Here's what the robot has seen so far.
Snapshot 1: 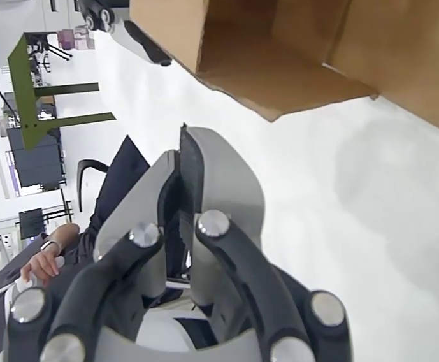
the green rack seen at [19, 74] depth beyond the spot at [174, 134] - 0.360 m.
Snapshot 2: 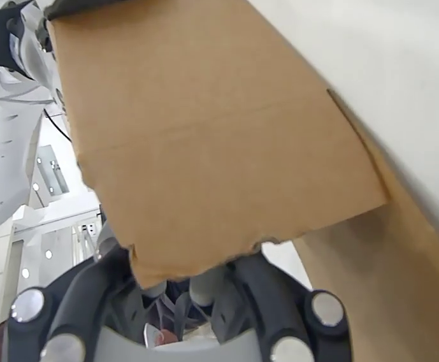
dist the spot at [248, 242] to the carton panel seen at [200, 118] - 0.040 m.
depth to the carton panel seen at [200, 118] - 0.094 m.
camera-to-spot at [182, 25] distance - 0.112 m.
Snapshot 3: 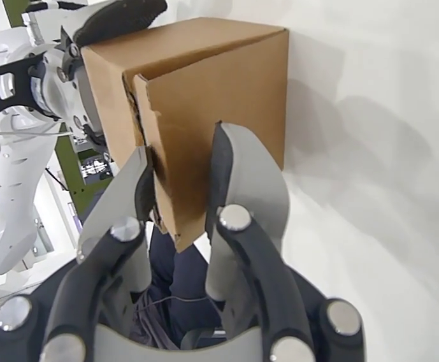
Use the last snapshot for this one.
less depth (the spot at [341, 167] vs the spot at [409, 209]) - The spot at [409, 209].
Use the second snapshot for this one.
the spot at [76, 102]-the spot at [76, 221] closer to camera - The spot at [76, 102].
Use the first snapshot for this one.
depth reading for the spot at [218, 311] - 0.092 m.
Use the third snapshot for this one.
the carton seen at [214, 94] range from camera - 0.118 m.
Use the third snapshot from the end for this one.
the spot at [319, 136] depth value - 0.181 m.
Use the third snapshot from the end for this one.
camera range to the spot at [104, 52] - 0.531 m.
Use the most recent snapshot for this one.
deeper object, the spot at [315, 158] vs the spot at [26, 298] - The spot at [315, 158].
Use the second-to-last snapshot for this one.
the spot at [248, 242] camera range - 0.082 m.
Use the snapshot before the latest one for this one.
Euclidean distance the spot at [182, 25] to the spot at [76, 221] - 6.665 m.
